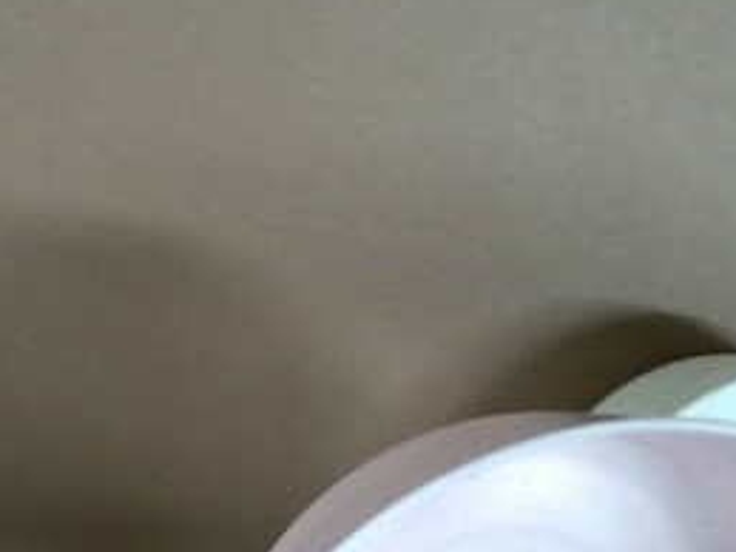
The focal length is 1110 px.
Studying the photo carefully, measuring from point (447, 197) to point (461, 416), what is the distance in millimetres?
56

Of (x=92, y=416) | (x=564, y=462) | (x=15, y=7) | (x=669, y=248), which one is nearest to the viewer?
(x=564, y=462)

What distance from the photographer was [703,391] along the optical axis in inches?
10.54

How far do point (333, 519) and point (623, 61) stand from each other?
162 mm

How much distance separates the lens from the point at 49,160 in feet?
0.811

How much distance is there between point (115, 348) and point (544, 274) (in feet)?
0.351

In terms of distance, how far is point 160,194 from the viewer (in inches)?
10.01

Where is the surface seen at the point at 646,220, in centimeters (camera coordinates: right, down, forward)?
(6.8, -1.3, 28.4)

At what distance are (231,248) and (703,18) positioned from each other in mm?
124

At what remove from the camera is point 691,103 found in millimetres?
281

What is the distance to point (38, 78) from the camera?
243 mm

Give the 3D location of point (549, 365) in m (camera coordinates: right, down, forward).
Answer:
(0.046, 0.023, 0.286)

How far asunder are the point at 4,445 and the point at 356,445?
8.7cm

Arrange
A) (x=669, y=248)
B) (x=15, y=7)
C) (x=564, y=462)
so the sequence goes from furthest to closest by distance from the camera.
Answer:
(x=669, y=248) > (x=15, y=7) > (x=564, y=462)

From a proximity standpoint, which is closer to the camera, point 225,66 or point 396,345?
point 225,66

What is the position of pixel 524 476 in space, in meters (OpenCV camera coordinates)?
(0.024, 0.032, 0.173)

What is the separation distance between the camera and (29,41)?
0.793 ft

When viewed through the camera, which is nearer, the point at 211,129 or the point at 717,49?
the point at 211,129

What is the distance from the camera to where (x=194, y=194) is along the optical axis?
0.841 ft

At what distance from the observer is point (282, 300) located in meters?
0.266

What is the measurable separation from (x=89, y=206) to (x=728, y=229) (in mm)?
159

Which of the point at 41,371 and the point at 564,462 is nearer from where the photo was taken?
the point at 564,462

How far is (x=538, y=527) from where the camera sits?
176 millimetres
